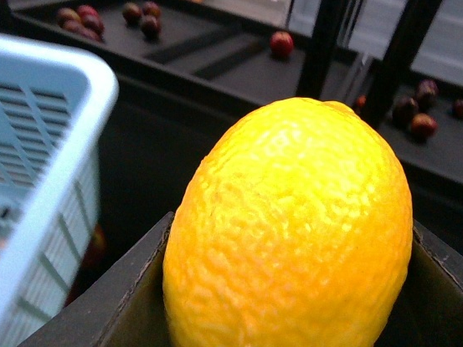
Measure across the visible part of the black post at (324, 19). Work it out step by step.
Physical size ≈ 5.1 cm
Edges: (316, 17), (340, 24)
Size in pixels = √((340 - 316)² + (24 - 17)²) = 25 px
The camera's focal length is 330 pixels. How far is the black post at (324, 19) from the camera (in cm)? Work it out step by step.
Distance from the camera = focal length · physical size / size in pixels = 330 · 5.1 / 25 = 67.3 cm
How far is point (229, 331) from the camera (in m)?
0.063
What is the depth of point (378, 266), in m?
0.069
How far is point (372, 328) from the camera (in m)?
0.071
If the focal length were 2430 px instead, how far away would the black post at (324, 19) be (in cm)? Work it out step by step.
Distance from the camera = focal length · physical size / size in pixels = 2430 · 5.1 / 25 = 495.7 cm
